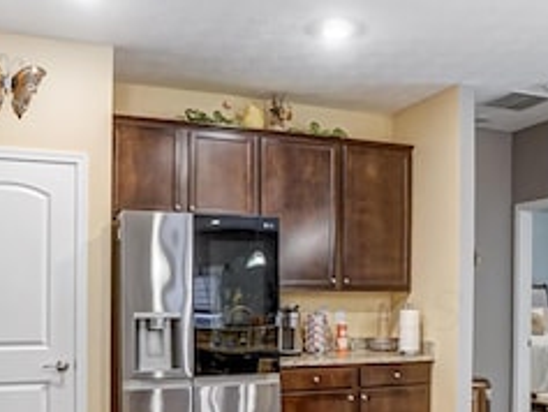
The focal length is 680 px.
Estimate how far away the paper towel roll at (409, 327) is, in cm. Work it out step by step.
Edges: (410, 305), (409, 355)
Real span ≈ 35.9 cm
Apparent span = √((410 - 409)² + (355 - 305)²) = 50 px
Distance from the camera = focal length × real span / apparent span = 680 × 35.9 / 50 = 488.2 cm
